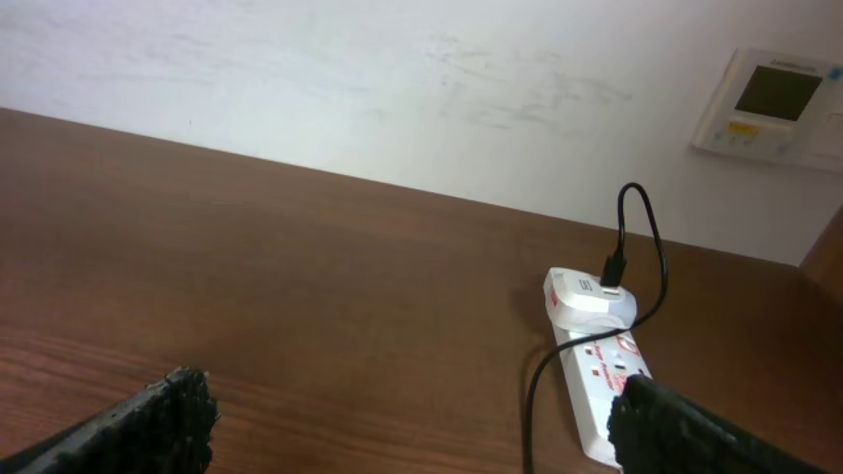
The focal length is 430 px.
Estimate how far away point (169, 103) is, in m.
0.596
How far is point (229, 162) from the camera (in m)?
0.596
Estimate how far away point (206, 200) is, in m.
0.494
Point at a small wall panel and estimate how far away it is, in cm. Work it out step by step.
Pixel: (772, 102)
Opposite edges: (765, 162), (784, 53)
Size in the image = sqrt((784 - 765)**2 + (162 - 53)**2) = 111 px
Real size ~ 13.2 cm
Distance = focal length * real size / size in the image = 430 * 13.2 / 111 = 51.1 cm
